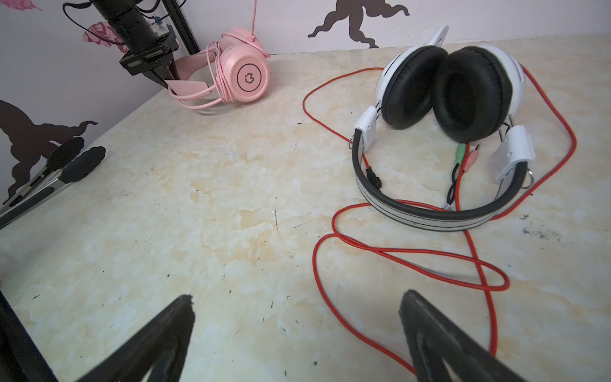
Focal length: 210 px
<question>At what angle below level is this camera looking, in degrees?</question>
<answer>50 degrees</answer>
